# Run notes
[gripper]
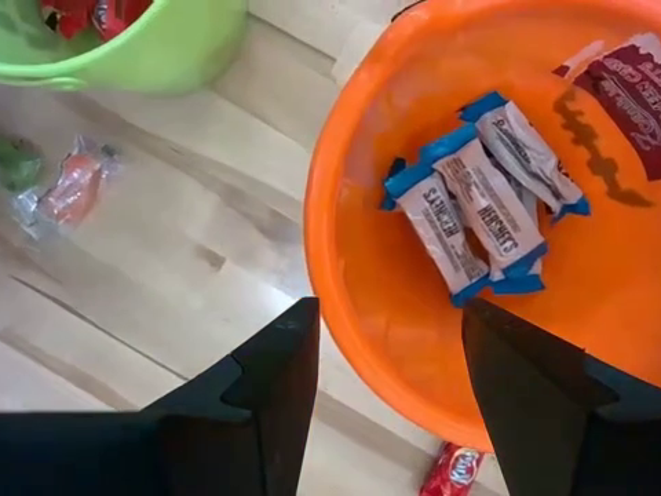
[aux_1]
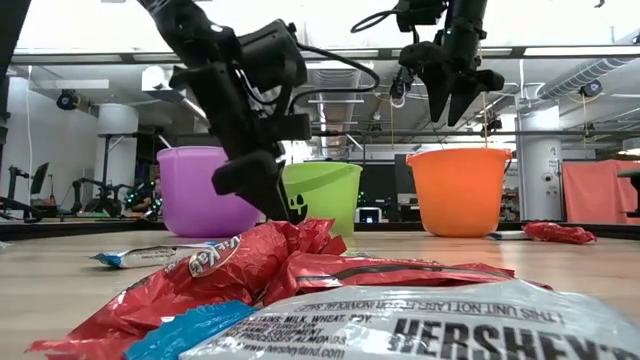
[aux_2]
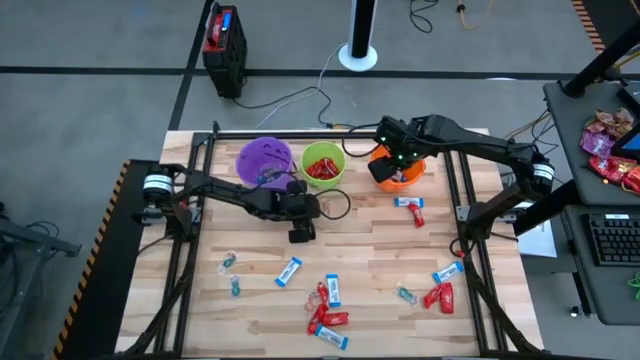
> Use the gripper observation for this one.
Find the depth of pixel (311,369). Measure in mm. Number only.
92
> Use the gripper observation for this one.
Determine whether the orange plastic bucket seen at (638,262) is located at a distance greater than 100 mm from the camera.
Yes
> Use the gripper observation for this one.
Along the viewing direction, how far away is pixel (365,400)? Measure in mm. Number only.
298
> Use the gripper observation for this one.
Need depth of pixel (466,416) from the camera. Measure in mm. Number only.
161
